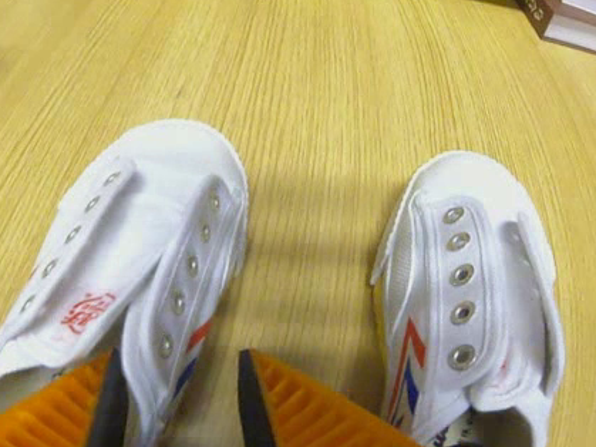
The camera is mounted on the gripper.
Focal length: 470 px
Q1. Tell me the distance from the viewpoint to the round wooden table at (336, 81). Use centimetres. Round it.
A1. 32 cm

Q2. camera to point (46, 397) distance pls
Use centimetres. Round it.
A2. 11 cm

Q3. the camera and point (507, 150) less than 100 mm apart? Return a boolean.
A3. false

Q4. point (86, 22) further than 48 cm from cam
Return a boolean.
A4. false

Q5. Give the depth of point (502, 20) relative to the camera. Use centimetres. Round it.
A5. 39 cm

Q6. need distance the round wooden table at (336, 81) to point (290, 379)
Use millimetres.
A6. 256 mm

